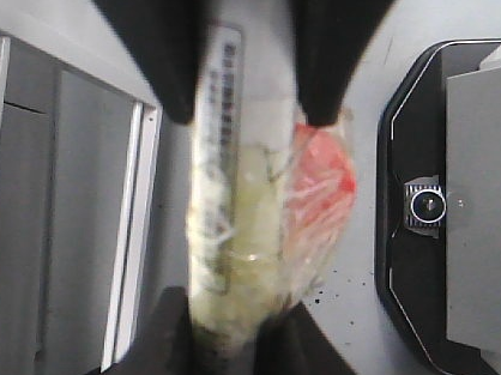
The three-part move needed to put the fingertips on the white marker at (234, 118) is 0.0 cm right, 4.9 cm up and 1.8 cm back.
